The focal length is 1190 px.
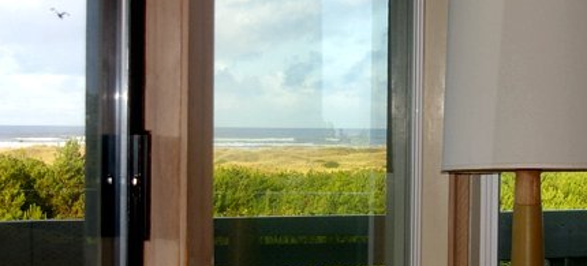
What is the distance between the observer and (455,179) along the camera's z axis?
3.48 meters

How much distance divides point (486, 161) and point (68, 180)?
862 millimetres

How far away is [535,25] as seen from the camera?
2241 mm

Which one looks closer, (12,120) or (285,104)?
(12,120)

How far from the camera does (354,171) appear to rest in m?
3.26

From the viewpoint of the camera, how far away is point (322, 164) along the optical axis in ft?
10.3

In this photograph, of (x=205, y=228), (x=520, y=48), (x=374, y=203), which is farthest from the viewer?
(x=374, y=203)

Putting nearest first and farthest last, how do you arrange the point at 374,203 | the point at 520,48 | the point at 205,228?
the point at 520,48 → the point at 205,228 → the point at 374,203

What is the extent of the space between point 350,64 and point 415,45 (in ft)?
1.04

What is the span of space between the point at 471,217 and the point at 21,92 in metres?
1.61

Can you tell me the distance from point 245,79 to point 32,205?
0.65m

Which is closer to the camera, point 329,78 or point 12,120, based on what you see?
point 12,120

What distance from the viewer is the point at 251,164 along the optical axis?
291cm

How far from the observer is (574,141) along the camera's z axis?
2.26m

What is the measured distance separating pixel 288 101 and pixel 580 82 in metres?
0.93

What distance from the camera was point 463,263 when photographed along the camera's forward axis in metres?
3.51

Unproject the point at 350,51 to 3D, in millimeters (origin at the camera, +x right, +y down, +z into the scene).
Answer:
(154, -222, 3225)

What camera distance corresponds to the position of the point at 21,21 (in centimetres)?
238

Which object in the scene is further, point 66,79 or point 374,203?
point 374,203

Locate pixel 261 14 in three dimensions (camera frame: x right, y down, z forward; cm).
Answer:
(-8, -29, 289)

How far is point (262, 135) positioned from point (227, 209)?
0.21 meters

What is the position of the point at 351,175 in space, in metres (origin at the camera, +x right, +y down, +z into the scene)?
(0.16, 0.12, 3.25)

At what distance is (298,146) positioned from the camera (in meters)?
3.05
